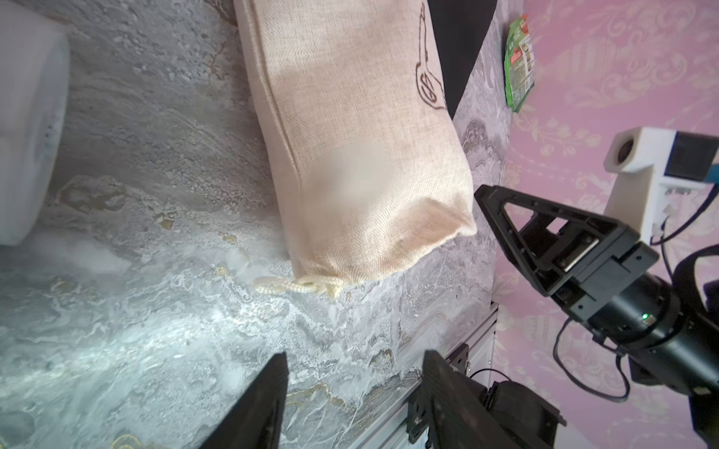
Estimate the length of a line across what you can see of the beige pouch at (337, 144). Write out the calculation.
Actual span ≈ 11.8 cm
Endpoints: (267, 149), (456, 136)
Span in pixels = sqrt((456 - 267)^2 + (149 - 136)^2) = 189 px
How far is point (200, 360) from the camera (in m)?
0.16
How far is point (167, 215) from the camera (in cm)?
13.6
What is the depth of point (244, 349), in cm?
17.7
